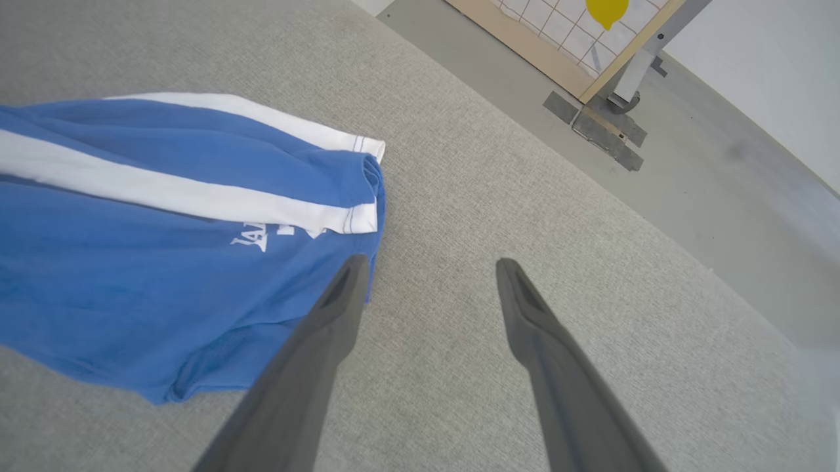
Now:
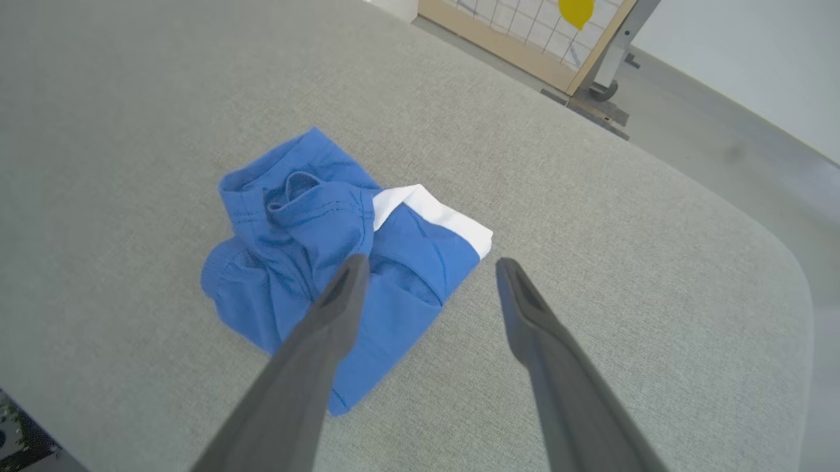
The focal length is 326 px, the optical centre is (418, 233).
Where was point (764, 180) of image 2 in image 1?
[779, 223]
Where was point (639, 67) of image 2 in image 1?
[666, 75]
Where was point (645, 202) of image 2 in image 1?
[668, 341]
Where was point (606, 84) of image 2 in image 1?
[627, 97]
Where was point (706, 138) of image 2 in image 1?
[726, 168]
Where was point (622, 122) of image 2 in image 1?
[638, 141]
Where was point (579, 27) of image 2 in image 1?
[606, 26]
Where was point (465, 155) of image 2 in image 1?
[422, 261]
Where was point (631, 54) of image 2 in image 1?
[659, 59]
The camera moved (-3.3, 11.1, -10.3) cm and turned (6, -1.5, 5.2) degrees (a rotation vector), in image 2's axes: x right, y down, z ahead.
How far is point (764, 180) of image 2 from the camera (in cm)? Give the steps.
Same point in image 1: (779, 223)
Lens distortion: too large to triangulate
Depth ≈ 81.9 cm
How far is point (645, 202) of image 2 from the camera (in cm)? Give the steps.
Same point in image 1: (668, 341)
Lens distortion: small
Corrected for the turn = (668, 341) rotated by (-6, 1.5, -5.2) degrees = (703, 358)
Disparity in y = 358 - 202 = 156 px
Pixels from centre = 358 - 233 = 125 px
Depth = (focal length · move down - pixels from centre · move ahead) / disparity = (326 · 11.1 - 125 · (-10.3)) / 156 = (3618.6 - (-1287.5)) / 156 = 4906.1 / 156 = 31.4 cm
